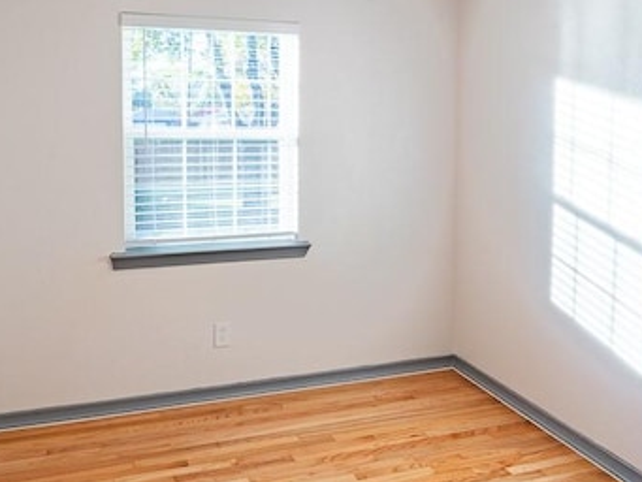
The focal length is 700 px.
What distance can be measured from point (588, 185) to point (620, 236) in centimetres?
28

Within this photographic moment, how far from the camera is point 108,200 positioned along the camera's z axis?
337cm

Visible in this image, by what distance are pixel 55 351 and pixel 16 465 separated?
56 centimetres

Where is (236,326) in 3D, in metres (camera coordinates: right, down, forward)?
(-0.44, 0.44, 3.68)

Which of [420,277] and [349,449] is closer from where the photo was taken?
[349,449]

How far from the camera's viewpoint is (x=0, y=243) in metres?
3.25

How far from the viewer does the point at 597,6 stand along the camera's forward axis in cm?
284

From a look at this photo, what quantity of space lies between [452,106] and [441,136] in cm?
18

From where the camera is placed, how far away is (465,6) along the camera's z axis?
3.81 m

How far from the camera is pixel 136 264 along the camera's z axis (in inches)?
136

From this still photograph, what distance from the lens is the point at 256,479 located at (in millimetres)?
2900

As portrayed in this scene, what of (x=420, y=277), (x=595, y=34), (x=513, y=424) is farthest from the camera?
(x=420, y=277)

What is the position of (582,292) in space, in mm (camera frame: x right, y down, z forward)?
(1141, 223, 3058)

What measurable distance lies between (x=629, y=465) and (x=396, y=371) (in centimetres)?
146

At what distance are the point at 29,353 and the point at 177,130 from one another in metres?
1.26

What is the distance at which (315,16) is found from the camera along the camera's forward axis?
3.59 m

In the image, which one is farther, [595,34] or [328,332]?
[328,332]

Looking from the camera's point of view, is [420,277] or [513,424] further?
[420,277]

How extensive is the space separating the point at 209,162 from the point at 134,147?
37 cm

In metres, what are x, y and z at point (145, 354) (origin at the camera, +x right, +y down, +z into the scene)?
(-0.86, 0.56, 3.54)

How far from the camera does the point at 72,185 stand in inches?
130

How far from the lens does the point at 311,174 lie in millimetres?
3702

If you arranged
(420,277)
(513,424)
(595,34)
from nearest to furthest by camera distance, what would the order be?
(595,34)
(513,424)
(420,277)
